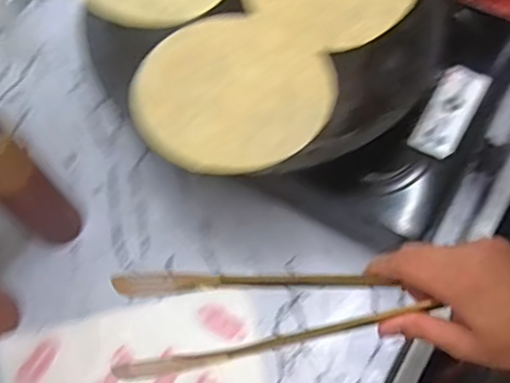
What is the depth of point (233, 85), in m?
0.519
